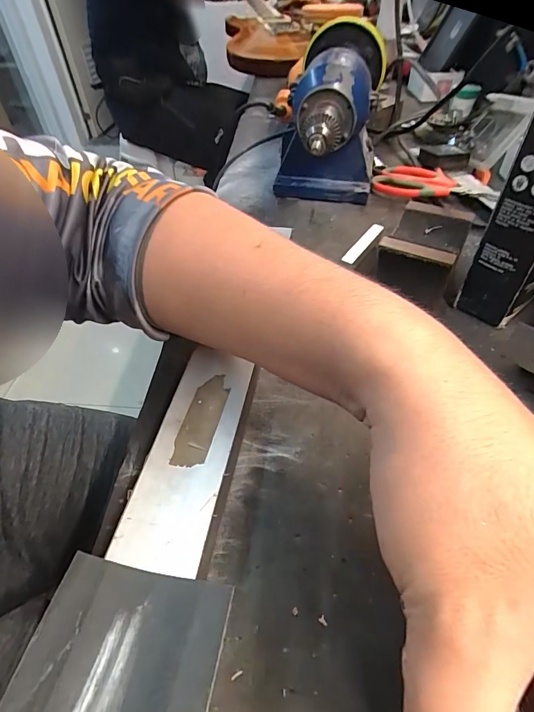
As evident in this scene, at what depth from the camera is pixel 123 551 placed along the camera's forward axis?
20.2cm

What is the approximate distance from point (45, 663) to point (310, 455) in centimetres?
17.2

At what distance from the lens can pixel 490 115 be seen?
0.588 metres

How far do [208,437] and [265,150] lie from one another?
20.59 inches

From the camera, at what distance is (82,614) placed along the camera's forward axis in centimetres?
17.9

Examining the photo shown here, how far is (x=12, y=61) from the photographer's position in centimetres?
208.6

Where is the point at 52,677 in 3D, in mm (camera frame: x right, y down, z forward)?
(-91, 137, 164)

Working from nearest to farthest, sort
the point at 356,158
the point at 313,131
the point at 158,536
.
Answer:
the point at 158,536 < the point at 313,131 < the point at 356,158

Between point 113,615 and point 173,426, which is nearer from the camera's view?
point 113,615

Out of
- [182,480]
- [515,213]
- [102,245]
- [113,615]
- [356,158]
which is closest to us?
[113,615]

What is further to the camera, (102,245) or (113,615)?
(102,245)

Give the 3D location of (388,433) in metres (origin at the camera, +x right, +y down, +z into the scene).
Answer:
(0.042, 0.026, 0.133)

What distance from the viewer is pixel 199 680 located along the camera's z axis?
160 millimetres

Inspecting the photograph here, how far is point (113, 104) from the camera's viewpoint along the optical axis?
1.446 meters

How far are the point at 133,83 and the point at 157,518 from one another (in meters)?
1.493

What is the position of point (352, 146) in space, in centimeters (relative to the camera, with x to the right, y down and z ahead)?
(10.7, -26.2, 48.3)

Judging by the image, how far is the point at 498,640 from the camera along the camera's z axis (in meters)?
0.099

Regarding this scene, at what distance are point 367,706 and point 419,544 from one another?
0.405 feet

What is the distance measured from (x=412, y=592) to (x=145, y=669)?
0.129m

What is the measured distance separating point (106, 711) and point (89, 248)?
237 mm

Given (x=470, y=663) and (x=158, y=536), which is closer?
(x=470, y=663)

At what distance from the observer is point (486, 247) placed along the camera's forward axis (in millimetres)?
313

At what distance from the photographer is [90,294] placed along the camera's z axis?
0.870ft
